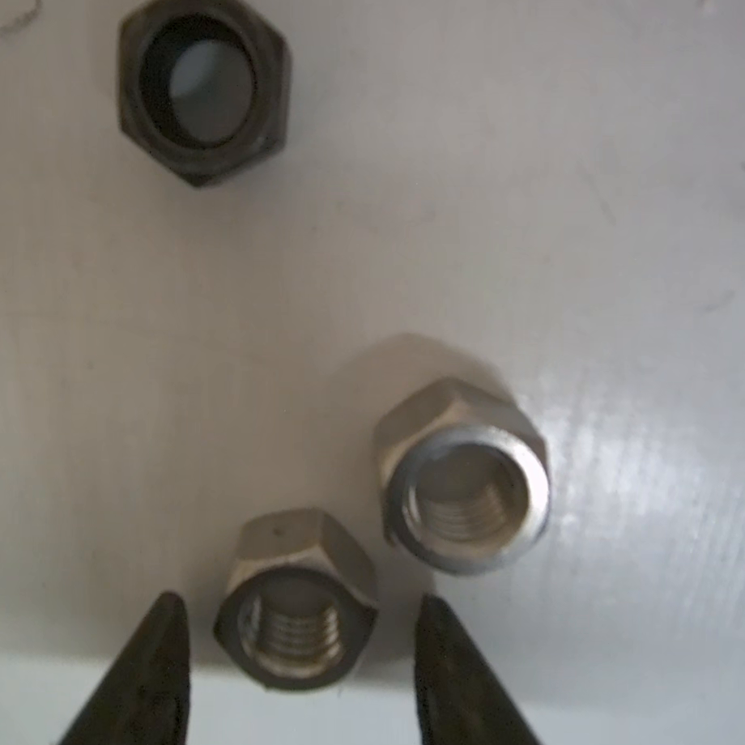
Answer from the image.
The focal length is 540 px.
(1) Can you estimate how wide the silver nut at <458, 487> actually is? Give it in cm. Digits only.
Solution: 2.3
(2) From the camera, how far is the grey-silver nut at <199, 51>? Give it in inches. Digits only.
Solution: 3.0
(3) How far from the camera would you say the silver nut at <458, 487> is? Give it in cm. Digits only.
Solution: 8.8
